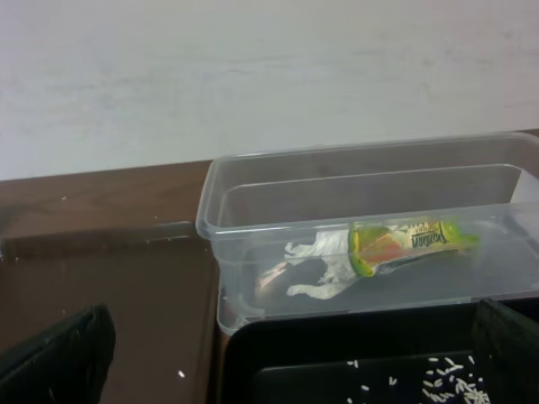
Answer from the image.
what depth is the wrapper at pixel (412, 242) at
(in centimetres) 27 cm
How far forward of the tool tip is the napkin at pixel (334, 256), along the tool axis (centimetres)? 16 cm
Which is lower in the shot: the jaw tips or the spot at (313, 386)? the spot at (313, 386)
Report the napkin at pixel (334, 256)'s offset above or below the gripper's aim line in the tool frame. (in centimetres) down: 8 cm
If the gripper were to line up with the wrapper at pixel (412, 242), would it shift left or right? right
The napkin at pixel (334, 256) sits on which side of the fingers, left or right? right
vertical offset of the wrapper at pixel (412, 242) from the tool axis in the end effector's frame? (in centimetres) down: 7 cm
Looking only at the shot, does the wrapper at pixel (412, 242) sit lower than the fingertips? no
